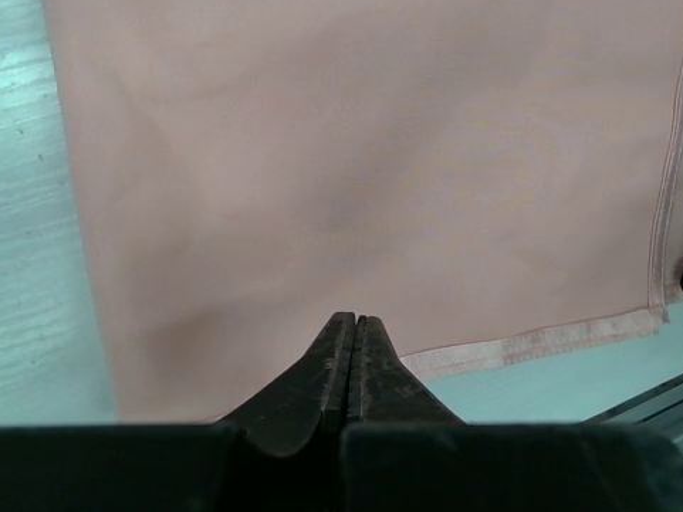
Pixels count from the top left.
At what distance from the camera does pixel [16, 362] appear?
(1) 18.5 centimetres
(2) 10.1 centimetres

1

Looking at this photo, what's the depth of pixel [355, 125]?
(1) 9.4 centimetres
(2) 19.2 centimetres

2

distance from camera to pixel [307, 142]?
(1) 19.0 centimetres
(2) 40.1 centimetres

1

how far away is pixel [547, 290] from the camera in this shot
(1) 23.4 centimetres
(2) 15.1 centimetres

1

what is distance of pixel [476, 399] to the camera
(1) 7.4 centimetres
(2) 24.0 centimetres
(3) 13.3 centimetres
(4) 43.3 centimetres

2

Tell me how far into the scene pixel [283, 84] sits, measured from the camera.
(1) 18.2 centimetres
(2) 33.5 centimetres

1

